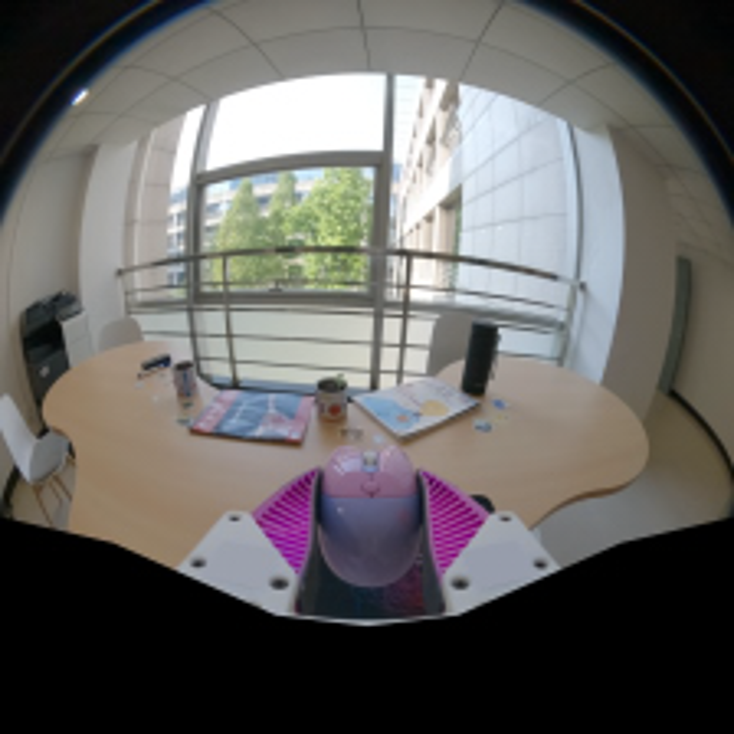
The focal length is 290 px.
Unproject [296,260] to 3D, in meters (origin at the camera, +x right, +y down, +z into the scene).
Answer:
(-0.498, -0.741, 1.879)

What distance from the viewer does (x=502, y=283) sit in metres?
1.874

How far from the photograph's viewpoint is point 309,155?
1578 mm

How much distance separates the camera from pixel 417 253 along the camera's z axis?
5.701ft

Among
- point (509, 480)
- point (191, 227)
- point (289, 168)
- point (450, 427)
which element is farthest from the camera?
point (191, 227)

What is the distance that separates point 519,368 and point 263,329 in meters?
1.735

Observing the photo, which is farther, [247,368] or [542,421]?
[247,368]

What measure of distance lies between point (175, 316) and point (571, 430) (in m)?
2.727

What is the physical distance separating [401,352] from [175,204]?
2376 millimetres

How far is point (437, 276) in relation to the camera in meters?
1.865

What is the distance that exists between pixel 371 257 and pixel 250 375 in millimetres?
1313

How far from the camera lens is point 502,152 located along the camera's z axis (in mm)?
1736

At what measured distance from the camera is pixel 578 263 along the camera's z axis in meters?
1.637

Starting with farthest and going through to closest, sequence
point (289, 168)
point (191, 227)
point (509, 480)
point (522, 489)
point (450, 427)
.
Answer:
point (191, 227) → point (289, 168) → point (450, 427) → point (509, 480) → point (522, 489)

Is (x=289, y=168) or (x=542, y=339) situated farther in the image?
(x=542, y=339)

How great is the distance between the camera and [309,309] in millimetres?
1967

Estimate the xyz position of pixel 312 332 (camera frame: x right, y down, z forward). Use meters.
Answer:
(-0.392, -0.241, 2.031)

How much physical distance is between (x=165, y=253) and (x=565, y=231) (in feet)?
11.360

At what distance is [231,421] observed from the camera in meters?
0.608

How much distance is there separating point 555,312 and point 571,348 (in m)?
0.319

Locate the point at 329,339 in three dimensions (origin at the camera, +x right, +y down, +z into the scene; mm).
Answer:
(-273, -193, 2038)

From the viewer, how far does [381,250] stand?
1.759m

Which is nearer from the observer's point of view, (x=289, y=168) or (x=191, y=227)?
(x=289, y=168)
